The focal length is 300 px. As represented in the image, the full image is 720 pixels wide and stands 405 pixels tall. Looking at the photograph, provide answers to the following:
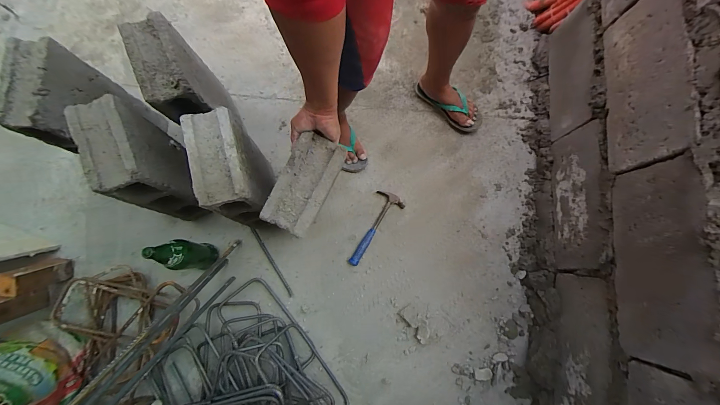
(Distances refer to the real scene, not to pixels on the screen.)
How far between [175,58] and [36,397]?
0.86 metres

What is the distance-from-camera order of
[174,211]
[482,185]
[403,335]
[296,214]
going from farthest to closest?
[482,185] > [403,335] > [174,211] > [296,214]

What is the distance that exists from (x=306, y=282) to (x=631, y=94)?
982 millimetres

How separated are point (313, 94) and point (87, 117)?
1.615ft

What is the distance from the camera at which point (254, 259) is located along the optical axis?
38.04 inches

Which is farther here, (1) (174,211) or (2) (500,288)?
(2) (500,288)

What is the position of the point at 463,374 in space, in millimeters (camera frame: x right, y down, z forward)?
(307, 512, 902)

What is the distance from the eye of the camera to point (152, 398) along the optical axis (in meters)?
0.88

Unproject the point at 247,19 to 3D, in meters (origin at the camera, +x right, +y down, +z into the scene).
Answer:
(-0.423, -0.690, 1.141)

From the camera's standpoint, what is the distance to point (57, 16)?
1.07m

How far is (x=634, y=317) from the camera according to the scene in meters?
0.64

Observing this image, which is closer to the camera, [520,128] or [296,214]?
[296,214]

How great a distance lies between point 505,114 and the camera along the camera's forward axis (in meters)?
1.08

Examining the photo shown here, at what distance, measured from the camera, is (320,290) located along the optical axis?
3.140 feet

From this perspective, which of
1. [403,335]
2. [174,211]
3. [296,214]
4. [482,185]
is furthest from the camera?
[482,185]

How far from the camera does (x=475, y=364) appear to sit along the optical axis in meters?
0.91

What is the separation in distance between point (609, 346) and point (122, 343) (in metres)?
1.28

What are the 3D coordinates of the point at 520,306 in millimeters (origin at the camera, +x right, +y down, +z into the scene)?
(499, 322, 942)

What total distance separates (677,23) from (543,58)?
0.47 metres

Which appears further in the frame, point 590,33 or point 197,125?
point 590,33

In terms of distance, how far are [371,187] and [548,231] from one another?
570 millimetres

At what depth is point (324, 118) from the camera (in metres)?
0.57

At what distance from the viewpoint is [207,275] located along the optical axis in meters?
0.85
